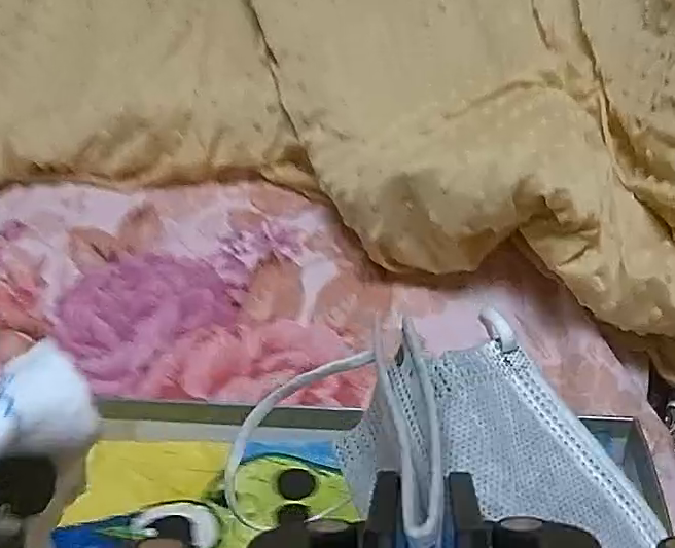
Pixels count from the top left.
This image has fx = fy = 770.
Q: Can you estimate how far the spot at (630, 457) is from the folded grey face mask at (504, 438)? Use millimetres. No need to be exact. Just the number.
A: 287
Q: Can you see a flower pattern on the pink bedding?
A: Yes, you can.
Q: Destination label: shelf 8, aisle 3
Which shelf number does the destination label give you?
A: Shelf 8
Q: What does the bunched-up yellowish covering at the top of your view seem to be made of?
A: Soft fabric
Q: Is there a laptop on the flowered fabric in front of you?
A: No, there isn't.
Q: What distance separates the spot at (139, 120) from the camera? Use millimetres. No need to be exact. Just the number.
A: 584
